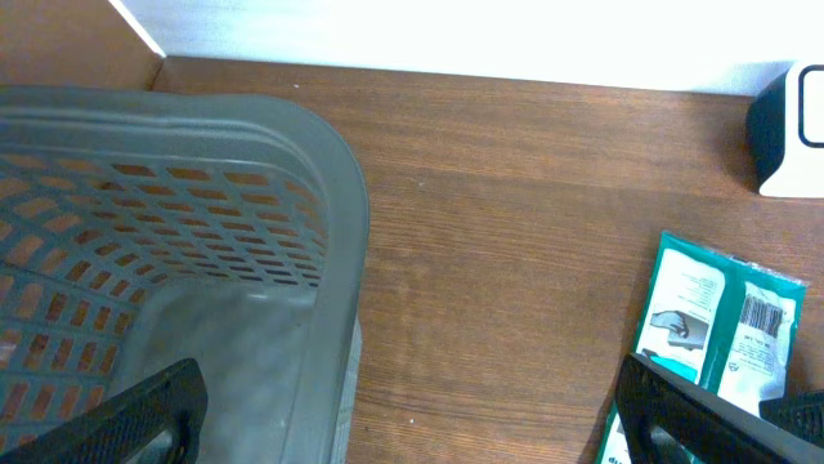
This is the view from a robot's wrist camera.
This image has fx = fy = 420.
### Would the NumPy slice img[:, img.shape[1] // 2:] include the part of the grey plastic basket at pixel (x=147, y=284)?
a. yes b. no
b

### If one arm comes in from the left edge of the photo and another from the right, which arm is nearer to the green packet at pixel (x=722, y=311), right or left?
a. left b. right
b

